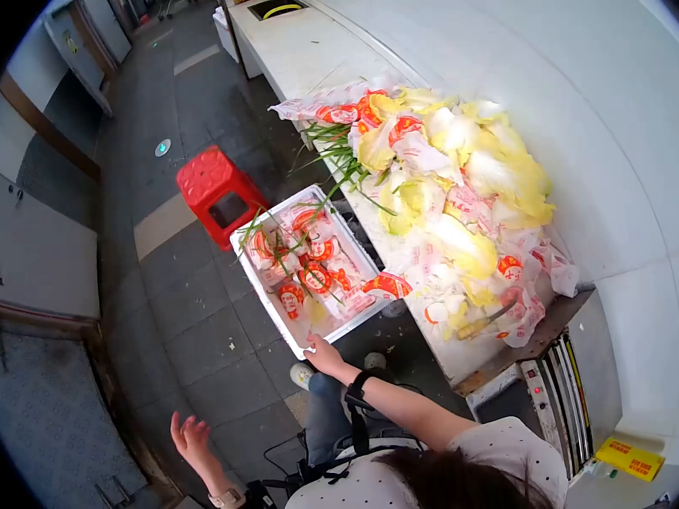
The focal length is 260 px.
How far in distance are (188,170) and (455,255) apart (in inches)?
48.06

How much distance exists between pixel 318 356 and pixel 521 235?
55.9 cm

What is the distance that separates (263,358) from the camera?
4.338ft

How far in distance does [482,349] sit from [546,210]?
37.7cm

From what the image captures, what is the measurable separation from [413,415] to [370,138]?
0.630m

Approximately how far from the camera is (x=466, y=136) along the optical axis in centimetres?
50.2

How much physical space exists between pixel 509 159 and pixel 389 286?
411mm

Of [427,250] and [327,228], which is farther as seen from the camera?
[327,228]

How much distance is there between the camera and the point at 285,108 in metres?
0.666

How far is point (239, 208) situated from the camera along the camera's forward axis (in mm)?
1394

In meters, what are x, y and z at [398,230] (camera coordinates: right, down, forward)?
(0.144, -0.058, 0.622)

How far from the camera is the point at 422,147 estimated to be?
46.3cm

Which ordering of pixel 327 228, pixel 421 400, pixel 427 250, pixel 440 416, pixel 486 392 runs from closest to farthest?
pixel 440 416 → pixel 421 400 → pixel 486 392 → pixel 427 250 → pixel 327 228

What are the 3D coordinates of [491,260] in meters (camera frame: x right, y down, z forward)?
(0.341, 0.012, 0.516)

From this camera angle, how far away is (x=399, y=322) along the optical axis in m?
1.344

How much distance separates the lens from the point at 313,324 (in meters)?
1.215

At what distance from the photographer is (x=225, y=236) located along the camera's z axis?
130.8 centimetres

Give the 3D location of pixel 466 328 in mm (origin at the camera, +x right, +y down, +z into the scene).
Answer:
(299, 176, 547)

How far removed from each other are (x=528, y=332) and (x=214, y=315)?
148.6 centimetres

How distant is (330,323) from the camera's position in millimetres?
1198

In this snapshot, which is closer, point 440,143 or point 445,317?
point 440,143

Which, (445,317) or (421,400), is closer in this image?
(421,400)

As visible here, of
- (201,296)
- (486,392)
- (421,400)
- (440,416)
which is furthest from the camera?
(201,296)
